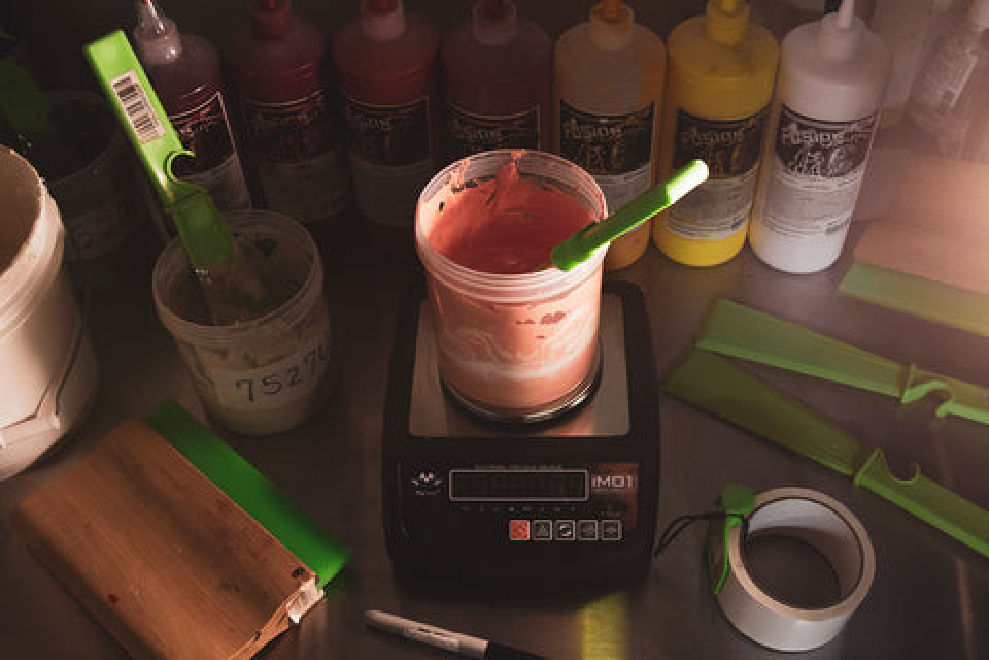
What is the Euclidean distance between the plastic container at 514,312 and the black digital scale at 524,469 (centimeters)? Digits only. 13.9
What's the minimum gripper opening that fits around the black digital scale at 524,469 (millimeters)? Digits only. 202
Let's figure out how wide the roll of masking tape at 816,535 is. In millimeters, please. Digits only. 113
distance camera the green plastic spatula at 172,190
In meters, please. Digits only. 1.186
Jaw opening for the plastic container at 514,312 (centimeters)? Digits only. 11.8
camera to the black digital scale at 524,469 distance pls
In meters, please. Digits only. 1.174
